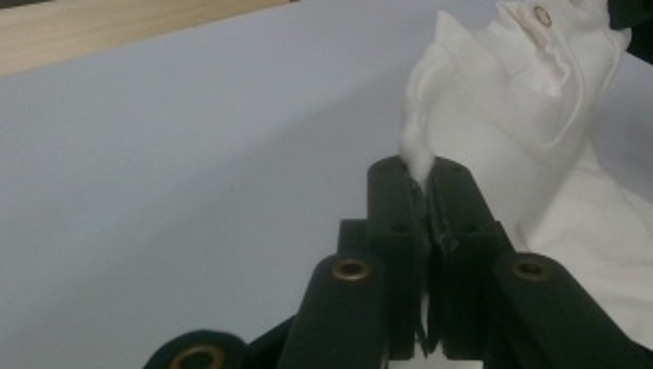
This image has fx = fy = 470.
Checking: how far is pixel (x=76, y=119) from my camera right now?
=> Roughly 257 mm.
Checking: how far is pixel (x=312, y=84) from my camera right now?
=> Roughly 319 mm.
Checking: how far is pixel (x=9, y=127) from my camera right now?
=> Roughly 246 mm.
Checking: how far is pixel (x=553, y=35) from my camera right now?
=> Roughly 214 mm.
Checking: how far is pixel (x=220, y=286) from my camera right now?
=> Roughly 206 mm.
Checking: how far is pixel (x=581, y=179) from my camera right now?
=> Roughly 310 mm.
